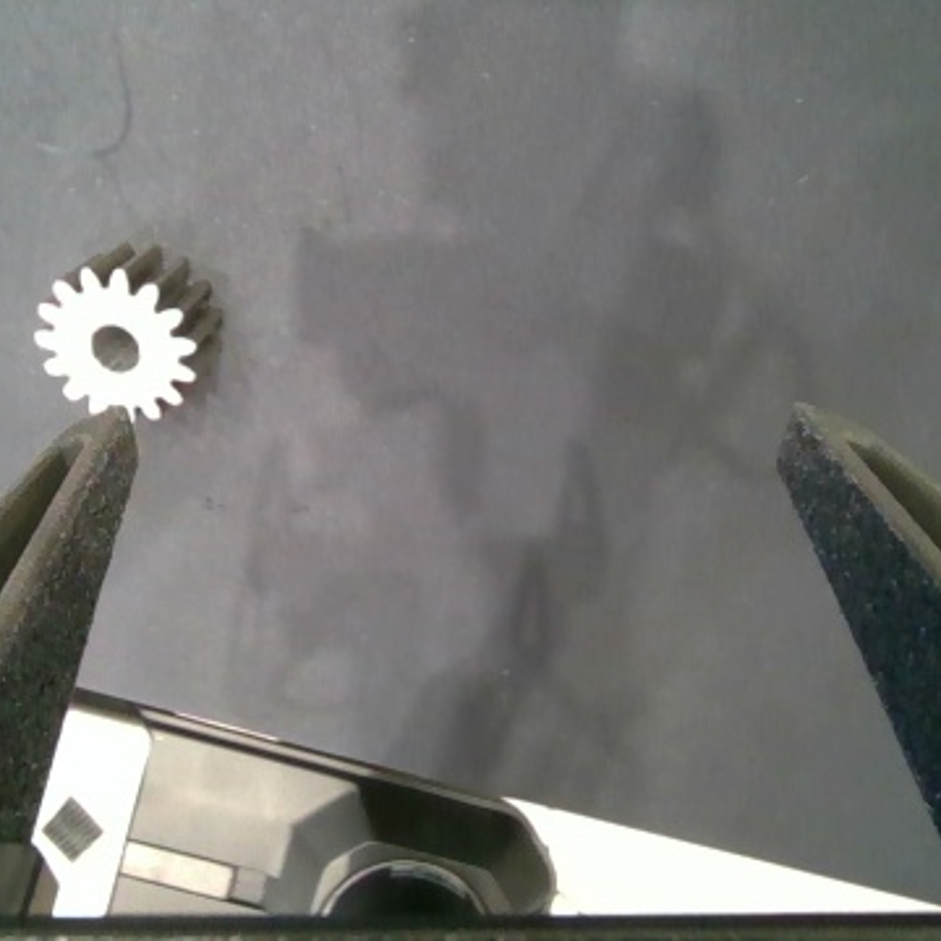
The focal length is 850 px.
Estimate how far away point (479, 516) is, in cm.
30.5
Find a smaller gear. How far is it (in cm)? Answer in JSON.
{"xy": [134, 317], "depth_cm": 25.2}
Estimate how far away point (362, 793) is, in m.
0.443
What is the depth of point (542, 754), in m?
0.359
